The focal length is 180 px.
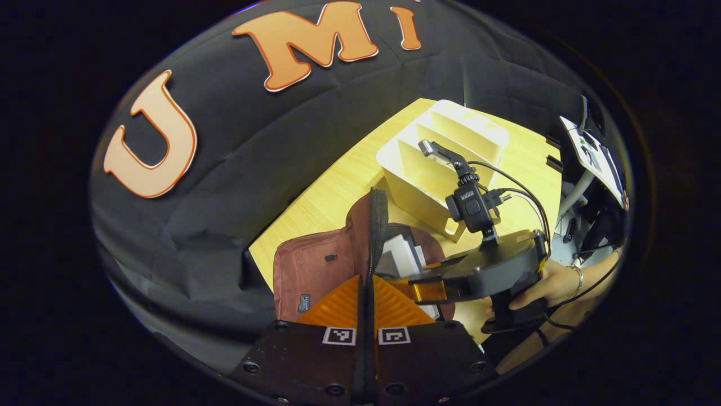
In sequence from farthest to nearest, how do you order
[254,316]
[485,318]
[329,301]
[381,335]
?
1. [254,316]
2. [485,318]
3. [329,301]
4. [381,335]

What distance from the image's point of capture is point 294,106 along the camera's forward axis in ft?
1.18

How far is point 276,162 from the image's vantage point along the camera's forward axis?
44.8 cm

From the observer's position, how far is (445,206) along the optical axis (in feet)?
1.00

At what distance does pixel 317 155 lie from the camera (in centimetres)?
57.3

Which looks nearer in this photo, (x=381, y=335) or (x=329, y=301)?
(x=381, y=335)

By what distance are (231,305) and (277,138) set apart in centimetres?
60.5

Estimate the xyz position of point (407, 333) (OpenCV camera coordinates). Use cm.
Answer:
(2.2, 6.7, 6.2)

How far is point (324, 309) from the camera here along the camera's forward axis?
91 millimetres

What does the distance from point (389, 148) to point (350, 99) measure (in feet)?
0.88

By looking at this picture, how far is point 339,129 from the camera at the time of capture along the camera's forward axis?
55.6 cm

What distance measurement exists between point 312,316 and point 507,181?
0.61 metres

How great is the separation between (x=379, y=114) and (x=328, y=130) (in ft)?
0.93

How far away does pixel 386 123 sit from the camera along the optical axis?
0.74m

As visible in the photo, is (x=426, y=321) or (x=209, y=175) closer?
(x=426, y=321)

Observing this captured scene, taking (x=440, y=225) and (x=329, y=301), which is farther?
(x=440, y=225)

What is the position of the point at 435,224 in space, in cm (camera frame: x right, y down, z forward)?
(18.0, 5.0, 40.6)

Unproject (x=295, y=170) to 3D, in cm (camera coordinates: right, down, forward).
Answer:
(-20.6, -12.8, 53.7)

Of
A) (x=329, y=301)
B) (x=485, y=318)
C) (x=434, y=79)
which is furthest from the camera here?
(x=434, y=79)

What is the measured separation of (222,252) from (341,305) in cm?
58.7

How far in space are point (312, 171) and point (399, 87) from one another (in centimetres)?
54.5

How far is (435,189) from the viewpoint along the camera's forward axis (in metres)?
0.45

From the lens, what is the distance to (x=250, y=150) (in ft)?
1.16
